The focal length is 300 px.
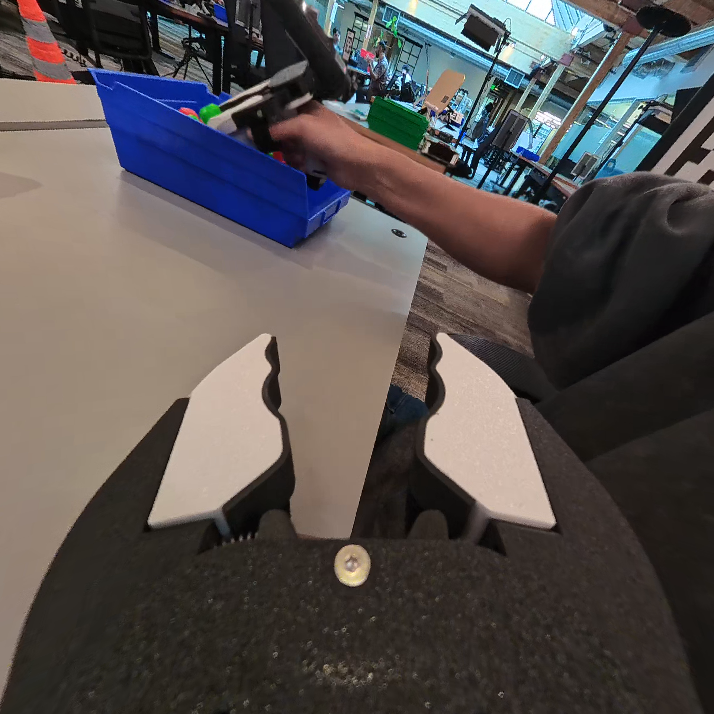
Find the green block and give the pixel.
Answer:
[209,112]

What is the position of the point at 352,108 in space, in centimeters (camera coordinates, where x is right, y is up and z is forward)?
(-2.7, 145.7, 175.6)

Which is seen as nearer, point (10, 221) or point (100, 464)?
point (100, 464)

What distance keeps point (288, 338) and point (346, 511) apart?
17.1cm

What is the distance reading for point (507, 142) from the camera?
318.7cm

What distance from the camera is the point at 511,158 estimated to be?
476.0 cm

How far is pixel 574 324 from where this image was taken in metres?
0.315

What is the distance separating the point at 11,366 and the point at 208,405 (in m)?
0.218

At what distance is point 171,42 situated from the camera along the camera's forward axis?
14.060ft

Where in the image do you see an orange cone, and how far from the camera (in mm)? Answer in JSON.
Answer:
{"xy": [42, 42], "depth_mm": 1211}

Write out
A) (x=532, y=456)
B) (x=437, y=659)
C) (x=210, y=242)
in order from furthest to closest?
(x=210, y=242)
(x=532, y=456)
(x=437, y=659)

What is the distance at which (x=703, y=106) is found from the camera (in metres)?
0.445

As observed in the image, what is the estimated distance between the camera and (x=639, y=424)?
0.208m

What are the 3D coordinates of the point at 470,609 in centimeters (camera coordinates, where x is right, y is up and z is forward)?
(1.7, -3.7, 4.4)

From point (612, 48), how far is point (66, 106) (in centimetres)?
767.2

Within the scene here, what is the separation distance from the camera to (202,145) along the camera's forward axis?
366 mm

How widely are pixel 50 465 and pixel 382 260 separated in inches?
18.07

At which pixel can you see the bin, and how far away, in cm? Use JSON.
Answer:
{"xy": [216, 174], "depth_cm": 38.6}

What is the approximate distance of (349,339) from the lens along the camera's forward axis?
336 millimetres

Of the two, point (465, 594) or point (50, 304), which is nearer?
point (465, 594)
